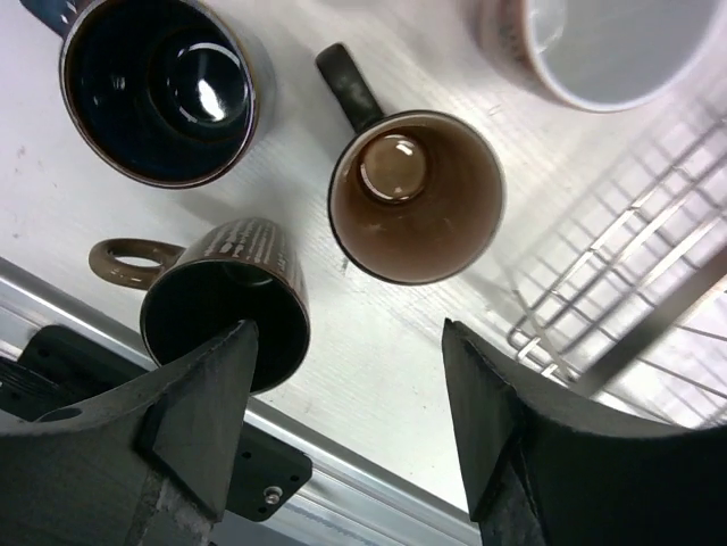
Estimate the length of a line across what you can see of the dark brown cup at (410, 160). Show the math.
Real size ≈ 5.8 cm
Endpoints: (335, 167), (493, 154)
Apparent size = √((493 - 335)² + (167 - 154)²) = 159 px
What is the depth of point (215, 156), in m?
0.179
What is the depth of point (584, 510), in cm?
6.2
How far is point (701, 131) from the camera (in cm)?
24.6
